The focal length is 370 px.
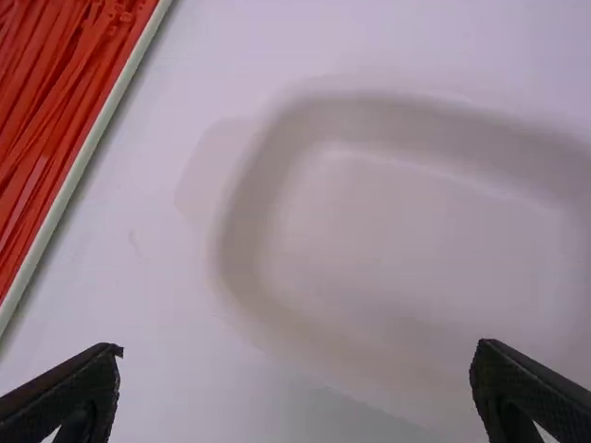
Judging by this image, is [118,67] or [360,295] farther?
[118,67]

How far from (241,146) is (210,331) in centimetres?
10.2

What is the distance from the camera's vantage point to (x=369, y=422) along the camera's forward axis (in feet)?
0.58

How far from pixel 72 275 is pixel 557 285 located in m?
0.27

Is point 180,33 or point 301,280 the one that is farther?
point 180,33

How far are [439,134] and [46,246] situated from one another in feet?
0.82

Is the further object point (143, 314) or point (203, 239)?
point (143, 314)

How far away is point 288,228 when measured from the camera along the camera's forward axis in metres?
0.21

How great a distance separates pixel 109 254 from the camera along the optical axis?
23.2cm

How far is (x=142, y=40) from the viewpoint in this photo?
0.879 ft

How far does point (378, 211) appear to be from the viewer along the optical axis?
206mm

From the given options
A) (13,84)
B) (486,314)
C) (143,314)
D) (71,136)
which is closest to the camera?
(486,314)

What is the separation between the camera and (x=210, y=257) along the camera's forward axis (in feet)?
0.58

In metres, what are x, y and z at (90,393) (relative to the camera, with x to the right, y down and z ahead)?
(-0.046, 0.039, 0.082)

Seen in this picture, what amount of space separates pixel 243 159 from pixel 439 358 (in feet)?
0.45

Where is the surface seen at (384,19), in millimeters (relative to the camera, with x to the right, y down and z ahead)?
(60, -136, 250)

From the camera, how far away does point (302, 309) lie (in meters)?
0.20

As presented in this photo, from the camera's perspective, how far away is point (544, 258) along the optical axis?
18.1 centimetres

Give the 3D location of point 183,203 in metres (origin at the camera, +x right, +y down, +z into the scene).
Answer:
(-0.070, -0.011, 0.234)

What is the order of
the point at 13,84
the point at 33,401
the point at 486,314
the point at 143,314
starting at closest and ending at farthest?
the point at 33,401 → the point at 486,314 → the point at 143,314 → the point at 13,84

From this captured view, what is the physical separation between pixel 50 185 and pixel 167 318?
12.2cm

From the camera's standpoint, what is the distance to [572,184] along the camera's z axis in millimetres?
178

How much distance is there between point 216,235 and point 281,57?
0.472ft
